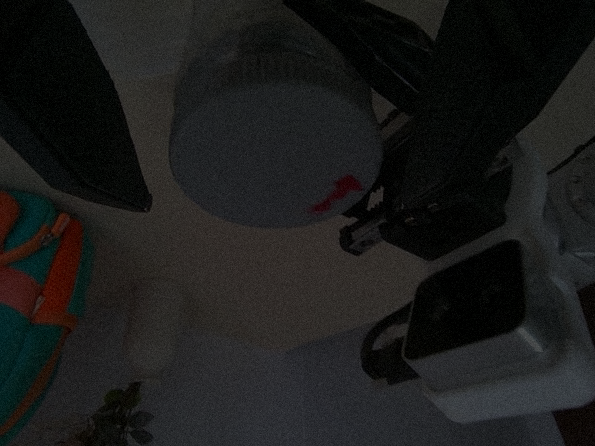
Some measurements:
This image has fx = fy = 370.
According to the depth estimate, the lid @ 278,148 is 7.8cm from the camera.
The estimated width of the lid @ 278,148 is 4.5cm.
